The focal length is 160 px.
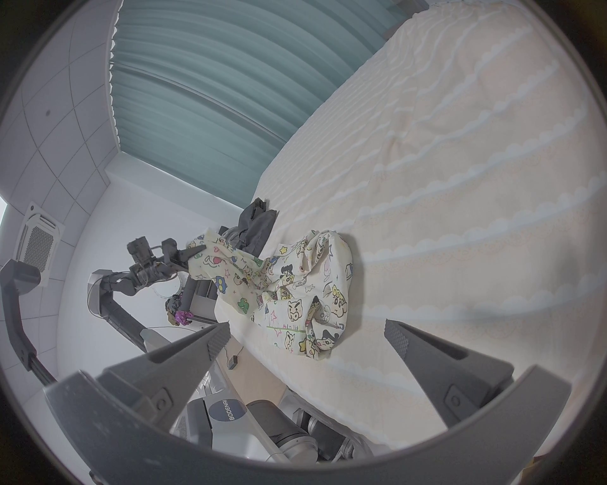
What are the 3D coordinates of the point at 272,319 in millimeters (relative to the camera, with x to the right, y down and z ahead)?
(-67, 171, 340)

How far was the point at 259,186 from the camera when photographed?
1471 mm

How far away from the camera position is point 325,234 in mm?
279

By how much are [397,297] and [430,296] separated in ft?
0.127

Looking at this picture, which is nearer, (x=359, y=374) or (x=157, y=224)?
(x=359, y=374)

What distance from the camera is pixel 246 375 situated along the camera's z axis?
4.053 ft

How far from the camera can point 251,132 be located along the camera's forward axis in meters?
1.501

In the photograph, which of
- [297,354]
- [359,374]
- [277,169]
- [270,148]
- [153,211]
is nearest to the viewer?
[359,374]

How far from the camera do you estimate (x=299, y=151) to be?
2.679 feet

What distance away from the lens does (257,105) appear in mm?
1236

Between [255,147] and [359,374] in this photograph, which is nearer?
[359,374]

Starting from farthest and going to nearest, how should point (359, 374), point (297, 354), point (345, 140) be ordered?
point (345, 140), point (297, 354), point (359, 374)

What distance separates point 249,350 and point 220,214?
2.681 metres

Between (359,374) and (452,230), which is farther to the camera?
(359,374)

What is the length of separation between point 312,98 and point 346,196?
4.610ft

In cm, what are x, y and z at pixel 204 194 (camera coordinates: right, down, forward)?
(-169.9, -83.0, 250.9)

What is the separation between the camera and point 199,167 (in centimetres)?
202.6

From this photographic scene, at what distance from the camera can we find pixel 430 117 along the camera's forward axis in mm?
189

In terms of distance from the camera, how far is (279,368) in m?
0.291

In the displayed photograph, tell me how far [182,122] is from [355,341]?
239.3 centimetres

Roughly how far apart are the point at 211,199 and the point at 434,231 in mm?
3071

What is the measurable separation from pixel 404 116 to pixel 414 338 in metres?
0.382

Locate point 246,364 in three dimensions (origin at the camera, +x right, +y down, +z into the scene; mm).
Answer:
(-559, 1200, 1335)
